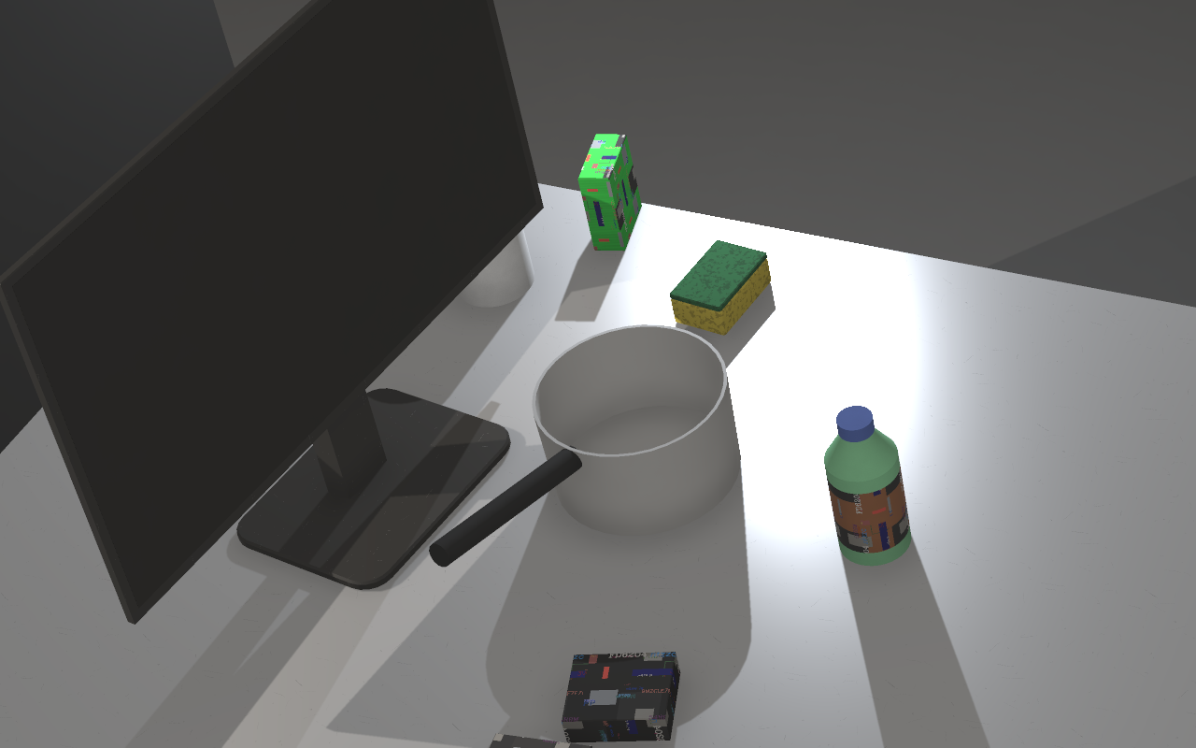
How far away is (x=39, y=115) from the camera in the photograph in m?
2.90

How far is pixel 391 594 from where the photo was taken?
2617 millimetres

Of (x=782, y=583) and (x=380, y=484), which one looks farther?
(x=380, y=484)

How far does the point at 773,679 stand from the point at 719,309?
43.8cm

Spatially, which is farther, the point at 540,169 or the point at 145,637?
the point at 540,169

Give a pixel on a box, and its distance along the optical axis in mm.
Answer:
(609, 192), 2873 mm

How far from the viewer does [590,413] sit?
2719 millimetres

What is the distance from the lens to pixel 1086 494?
2556 millimetres

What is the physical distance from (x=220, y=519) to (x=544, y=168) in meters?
1.61

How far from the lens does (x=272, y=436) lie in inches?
101.33

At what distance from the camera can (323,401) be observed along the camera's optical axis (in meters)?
2.62

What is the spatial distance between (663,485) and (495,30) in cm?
43.5

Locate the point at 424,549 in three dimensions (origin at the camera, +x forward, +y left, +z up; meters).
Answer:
(2.653, 0.150, -0.152)

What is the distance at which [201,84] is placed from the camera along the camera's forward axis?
311.2 centimetres

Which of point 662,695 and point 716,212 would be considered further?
point 716,212

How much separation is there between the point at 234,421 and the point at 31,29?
546 millimetres

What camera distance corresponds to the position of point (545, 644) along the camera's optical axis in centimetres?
253.8

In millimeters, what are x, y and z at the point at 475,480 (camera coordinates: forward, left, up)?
(2696, 108, -94)

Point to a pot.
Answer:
[619, 415]
